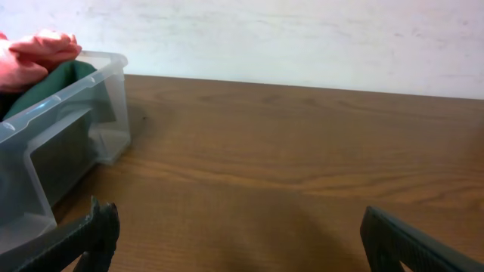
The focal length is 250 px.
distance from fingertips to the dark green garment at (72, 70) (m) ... 0.320
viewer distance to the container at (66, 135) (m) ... 0.275
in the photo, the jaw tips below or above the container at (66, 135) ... below
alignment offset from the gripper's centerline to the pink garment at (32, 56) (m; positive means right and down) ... (-0.240, -0.038)
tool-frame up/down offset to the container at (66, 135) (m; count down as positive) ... 0.044
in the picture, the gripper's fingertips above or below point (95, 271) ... above
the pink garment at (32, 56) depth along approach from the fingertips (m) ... 0.219
